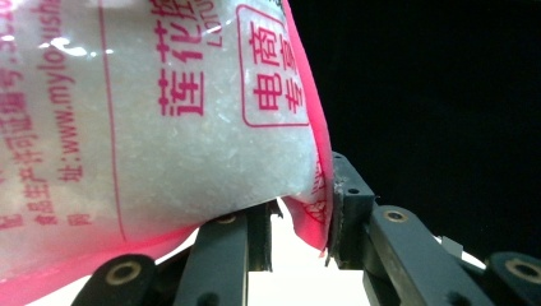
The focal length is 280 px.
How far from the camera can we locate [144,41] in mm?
59

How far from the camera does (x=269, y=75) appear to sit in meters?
0.07

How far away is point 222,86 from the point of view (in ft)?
0.22

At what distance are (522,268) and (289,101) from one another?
0.207ft

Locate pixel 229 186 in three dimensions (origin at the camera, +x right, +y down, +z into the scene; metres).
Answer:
(-0.011, 0.009, 0.071)

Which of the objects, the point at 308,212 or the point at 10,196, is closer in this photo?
the point at 10,196

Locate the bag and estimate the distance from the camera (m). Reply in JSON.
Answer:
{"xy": [158, 128], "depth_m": 0.062}

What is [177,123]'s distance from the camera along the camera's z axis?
0.209ft

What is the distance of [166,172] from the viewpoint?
0.214 ft

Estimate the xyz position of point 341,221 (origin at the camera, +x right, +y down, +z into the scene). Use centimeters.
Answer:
(2.1, 2.0, 8.1)

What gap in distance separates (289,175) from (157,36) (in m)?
0.05

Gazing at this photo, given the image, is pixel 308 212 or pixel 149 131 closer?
pixel 149 131

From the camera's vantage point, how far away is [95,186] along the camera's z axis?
61 millimetres

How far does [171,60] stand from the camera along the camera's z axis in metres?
0.06

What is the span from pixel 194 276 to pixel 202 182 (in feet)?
0.07

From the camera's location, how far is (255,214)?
3.09 inches
